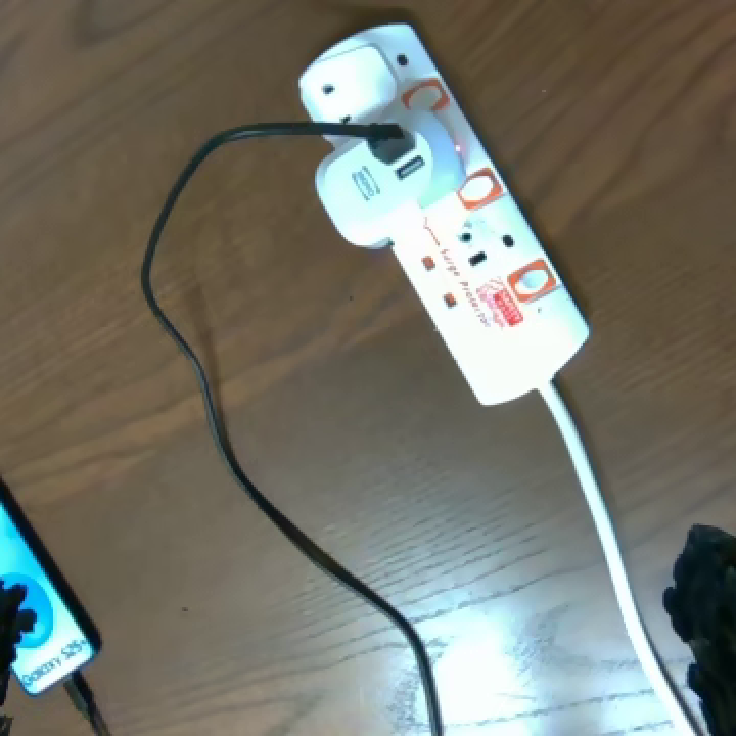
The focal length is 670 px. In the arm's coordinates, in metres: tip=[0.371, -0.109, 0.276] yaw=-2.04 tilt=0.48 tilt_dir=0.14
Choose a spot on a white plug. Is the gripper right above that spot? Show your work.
White plug: at (364, 195)
Going straight down, the gripper lands at: (467, 411)
Gap right in the picture ≈ -0.045 m
Gap up in the picture ≈ 0.108 m
Picture right, in the arm's axes = (cos(yaw), sin(yaw)) = (cos(-2.04), sin(-2.04)) = (-0.452, -0.892)
Picture up, in the arm's axes = (-sin(yaw), cos(yaw)) = (0.892, -0.452)
Move = gap right * picture right + gap up * picture up = -0.045 * (-0.452, -0.892) + 0.108 * (0.892, -0.452) = (0.117, -0.009) m
Goal = tip + move = (0.371, -0.109) + (0.117, -0.009) = (0.488, -0.118) m
Length of the move = sqrt(0.117^2 + (-0.009)^2) = 0.117 m
Lined up (within 0.02 m)? 0.117 >= 0.02, so no
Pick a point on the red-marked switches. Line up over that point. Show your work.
Red-marked switches: at (475, 189)
Going straight down, the gripper lands at: (467, 411)
Gap right in the picture ≈ 0.004 m
Gap up in the picture ≈ 0.115 m
Picture right, in the arm's axes = (cos(yaw), sin(yaw)) = (cos(-2.04), sin(-2.04)) = (-0.452, -0.892)
Picture up, in the arm's axes = (-sin(yaw), cos(yaw)) = (0.892, -0.452)
Move = gap right * picture right + gap up * picture up = 0.004 * (-0.452, -0.892) + 0.115 * (0.892, -0.452) = (0.101, -0.056) m
Goal = tip + move = (0.371, -0.109) + (0.101, -0.056) = (0.472, -0.165) m
Length of the move = sqrt(0.101^2 + (-0.056)^2) = 0.115 m
Already lined up (within 0.02 m)? 0.115 >= 0.02, so no
